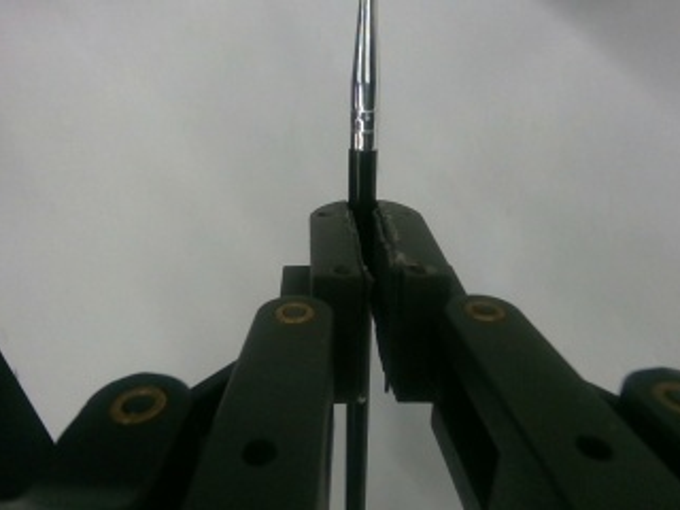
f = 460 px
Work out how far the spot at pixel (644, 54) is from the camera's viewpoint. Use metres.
Looks like 0.146 metres.

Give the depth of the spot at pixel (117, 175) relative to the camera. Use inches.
The spot at pixel (117, 175) sits about 8.1 inches away.

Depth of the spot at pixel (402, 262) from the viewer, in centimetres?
Maybe 8.3 centimetres.

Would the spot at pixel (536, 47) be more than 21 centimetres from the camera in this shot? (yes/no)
No.

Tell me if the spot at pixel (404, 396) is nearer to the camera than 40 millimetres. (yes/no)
No.

